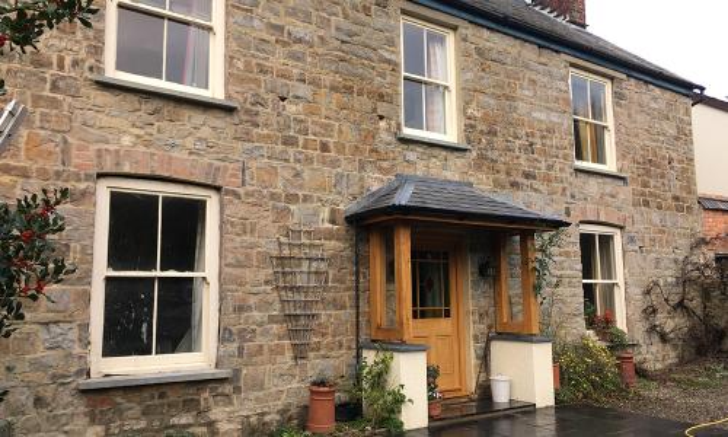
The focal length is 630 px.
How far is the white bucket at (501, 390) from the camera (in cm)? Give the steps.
Edge pixels: (500, 374), (500, 403)
True span ≈ 38.4 cm
Apparent span = 403 − 374 = 29 px
Depth = focal length × true span ÷ apparent span = 630 × 38.4 ÷ 29 = 834.2 cm
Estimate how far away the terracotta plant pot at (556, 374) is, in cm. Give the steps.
Edge pixels: (556, 361), (557, 390)
True span ≈ 40.8 cm
Apparent span = √((557 − 556)² + (390 − 361)²) = 29 px
Depth = focal length × true span ÷ apparent span = 630 × 40.8 ÷ 29 = 886.3 cm
